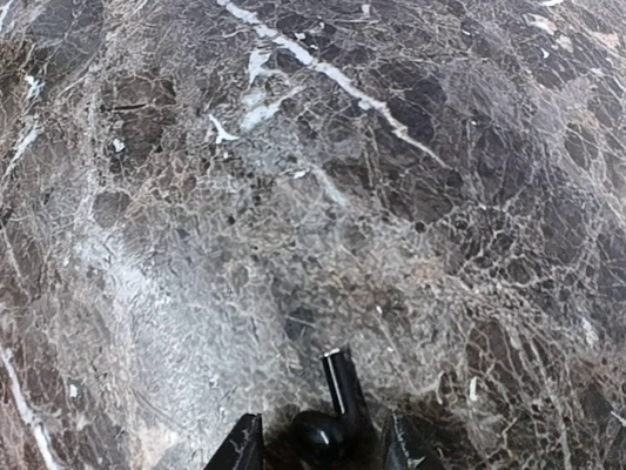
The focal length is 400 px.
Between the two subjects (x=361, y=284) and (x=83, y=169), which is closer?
(x=361, y=284)

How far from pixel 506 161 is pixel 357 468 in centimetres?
10.5

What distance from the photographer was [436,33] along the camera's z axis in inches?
5.87

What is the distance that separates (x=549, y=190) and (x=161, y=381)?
0.137 meters

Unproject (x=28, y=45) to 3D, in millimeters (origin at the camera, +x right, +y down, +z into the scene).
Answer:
(-190, -125, 202)

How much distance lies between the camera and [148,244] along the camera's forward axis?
0.424ft

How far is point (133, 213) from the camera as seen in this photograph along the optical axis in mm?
135

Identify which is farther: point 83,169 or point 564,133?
point 83,169

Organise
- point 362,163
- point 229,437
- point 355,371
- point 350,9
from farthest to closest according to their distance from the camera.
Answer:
point 350,9 → point 362,163 → point 355,371 → point 229,437

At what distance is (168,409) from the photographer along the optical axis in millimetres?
107

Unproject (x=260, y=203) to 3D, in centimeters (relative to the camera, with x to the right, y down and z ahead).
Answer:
(-1.7, -1.0, 12.9)

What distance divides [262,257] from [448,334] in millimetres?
59

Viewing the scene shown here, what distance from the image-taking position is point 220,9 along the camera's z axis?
6.88 inches

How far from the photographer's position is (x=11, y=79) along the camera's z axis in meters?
0.189

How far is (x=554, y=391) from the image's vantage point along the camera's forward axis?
9.4 cm

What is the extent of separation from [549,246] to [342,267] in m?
0.065

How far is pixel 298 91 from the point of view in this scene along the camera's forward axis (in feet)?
0.476

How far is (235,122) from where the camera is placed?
0.471 feet

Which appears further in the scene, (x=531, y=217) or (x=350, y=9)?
(x=350, y=9)

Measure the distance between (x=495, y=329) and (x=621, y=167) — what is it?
0.080 metres

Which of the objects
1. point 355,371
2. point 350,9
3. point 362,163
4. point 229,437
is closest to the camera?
point 229,437

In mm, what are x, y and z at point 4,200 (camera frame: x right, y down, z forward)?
(-145, -15, 150)

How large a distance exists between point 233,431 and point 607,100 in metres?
0.175
